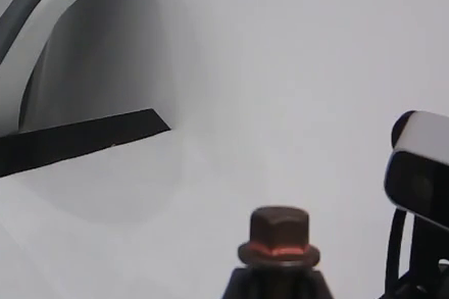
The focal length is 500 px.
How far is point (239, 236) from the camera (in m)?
0.65
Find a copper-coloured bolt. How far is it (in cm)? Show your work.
Location: (278, 244)
Opposite edges: (279, 206), (279, 266)
Size in pixels = 266 − 206 = 60 px
Real size ≈ 1.3 cm
Distance from the camera = focal length × real size ÷ size in pixels = 500 × 1.3 ÷ 60 = 10.8 cm
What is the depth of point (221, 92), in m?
0.66
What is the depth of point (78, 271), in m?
0.47
